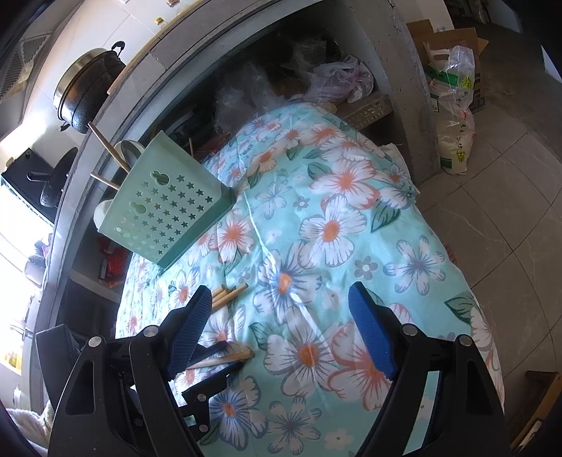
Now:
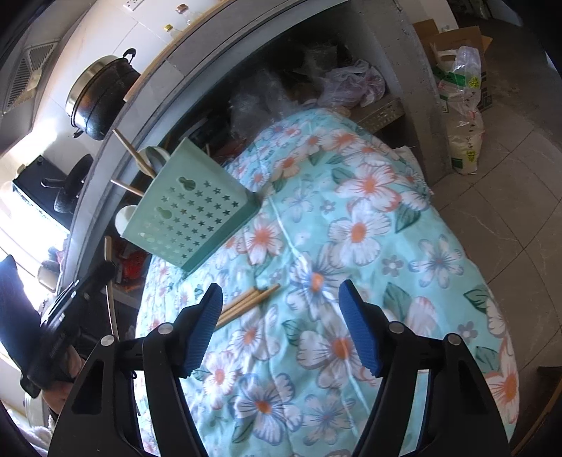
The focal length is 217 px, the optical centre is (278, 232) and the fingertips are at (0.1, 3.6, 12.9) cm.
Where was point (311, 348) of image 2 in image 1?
[278, 353]
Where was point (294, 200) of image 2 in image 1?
[268, 195]
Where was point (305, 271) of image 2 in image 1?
[274, 271]
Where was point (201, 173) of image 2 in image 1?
[174, 167]
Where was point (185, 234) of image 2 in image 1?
[159, 230]
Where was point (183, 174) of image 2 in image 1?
[157, 168]
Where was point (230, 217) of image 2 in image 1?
[204, 212]
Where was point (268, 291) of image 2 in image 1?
[236, 291]
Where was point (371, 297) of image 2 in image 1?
[341, 301]
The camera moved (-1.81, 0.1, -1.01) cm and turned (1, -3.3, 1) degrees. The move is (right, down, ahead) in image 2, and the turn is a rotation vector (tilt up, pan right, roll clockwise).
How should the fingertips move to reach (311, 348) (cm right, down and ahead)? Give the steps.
Match in image 1: (278, 353)
Lens distortion: too large to triangulate
Depth by eye ~ 15.8 cm
Right of the camera ~ 2.7 cm
Down from the camera ~ 9.5 cm
From the fingertips = (right, down, depth) - fingertips = (2.7, 9.5, 15.8) - (0.1, 3.6, 12.9) = (2.6, 5.9, 2.9) cm
Between the fingers? no
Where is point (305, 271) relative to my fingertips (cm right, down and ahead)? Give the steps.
Match in image 1: (274, 271)
Lens distortion: small
Corrected for the turn = (274, 271) rotated by (-1, 3.3, -1) degrees = (287, 275)
Shift in x = 287 - 305 = -18 px
Pixels from centre = 287 - 278 = 9 px
Depth = (focal length * move right - pixels from centre * move ahead) / shift = (217 * (-1.81) - 9 * (-1.01)) / (-18) = (-392.77 - (-9.09)) / (-18) = -383.68 / (-18) = 21.3 cm
Right of the camera ~ 2.8 cm
Down from the camera ~ 3.9 cm
From the fingertips = (right, down, depth) - fingertips = (2.8, 3.9, 21.3) - (0.1, 3.6, 12.9) = (2.7, 0.3, 8.4) cm
Between the fingers? no
